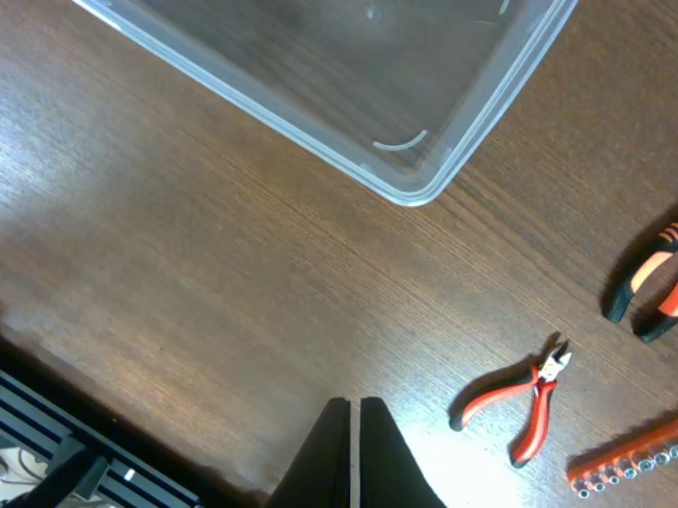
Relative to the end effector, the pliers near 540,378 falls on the right.
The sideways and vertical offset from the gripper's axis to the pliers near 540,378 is 146 mm to the right and 164 mm down.
